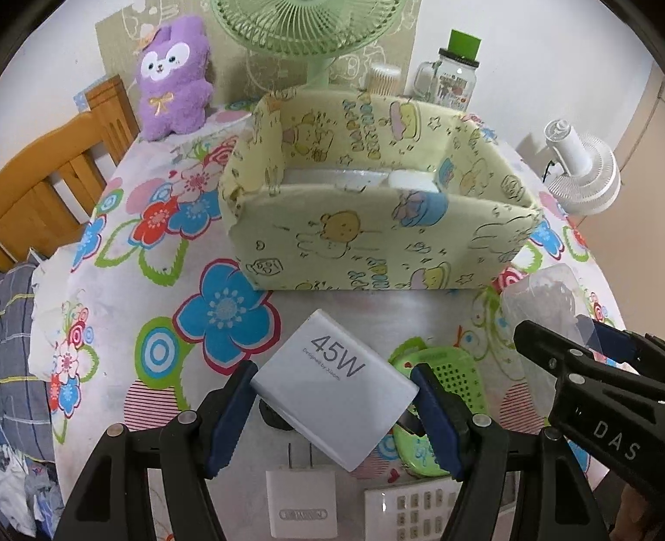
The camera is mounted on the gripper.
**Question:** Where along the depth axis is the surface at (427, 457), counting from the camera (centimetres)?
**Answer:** Roughly 13 centimetres

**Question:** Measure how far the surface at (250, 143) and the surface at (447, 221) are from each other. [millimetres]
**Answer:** Roughly 130 millimetres

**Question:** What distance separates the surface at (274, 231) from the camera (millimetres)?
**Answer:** Roughly 137 millimetres

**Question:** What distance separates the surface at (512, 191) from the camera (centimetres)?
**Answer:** Roughly 16 centimetres

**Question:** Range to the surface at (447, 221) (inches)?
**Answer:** Roughly 5 inches

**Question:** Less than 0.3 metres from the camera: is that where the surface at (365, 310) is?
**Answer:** Yes

